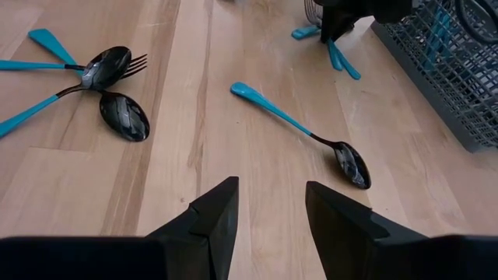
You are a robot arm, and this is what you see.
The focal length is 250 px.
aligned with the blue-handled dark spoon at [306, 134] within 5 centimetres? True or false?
False

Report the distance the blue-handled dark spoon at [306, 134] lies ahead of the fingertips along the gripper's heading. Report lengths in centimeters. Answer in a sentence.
Along where the gripper points, the separation between its tips and the blue-handled dark spoon at [306, 134] is 18 centimetres.

